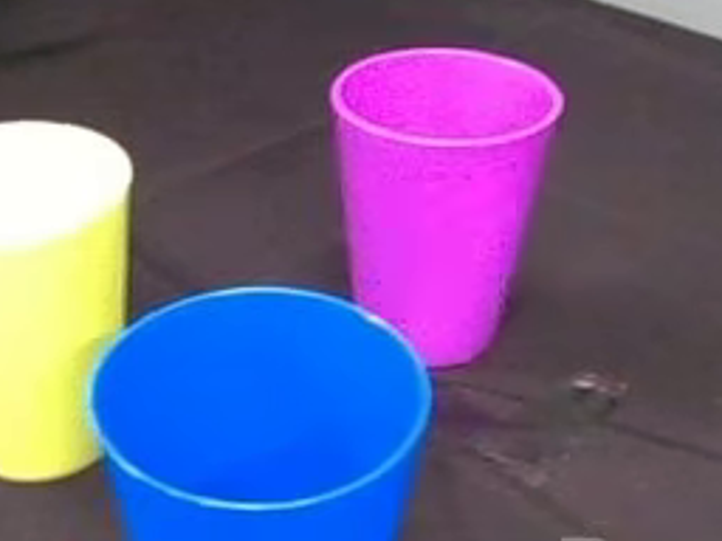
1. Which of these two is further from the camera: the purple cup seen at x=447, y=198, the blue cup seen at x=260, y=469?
the purple cup
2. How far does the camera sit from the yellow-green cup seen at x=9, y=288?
24.9 centimetres
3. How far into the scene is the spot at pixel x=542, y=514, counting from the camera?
29.5 centimetres
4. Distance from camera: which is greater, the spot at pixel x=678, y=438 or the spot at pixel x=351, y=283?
the spot at pixel x=351, y=283
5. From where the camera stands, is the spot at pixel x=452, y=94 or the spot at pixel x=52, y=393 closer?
the spot at pixel x=52, y=393
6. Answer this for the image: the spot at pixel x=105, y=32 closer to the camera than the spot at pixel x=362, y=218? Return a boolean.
false
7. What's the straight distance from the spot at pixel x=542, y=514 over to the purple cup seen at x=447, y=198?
8.7 centimetres
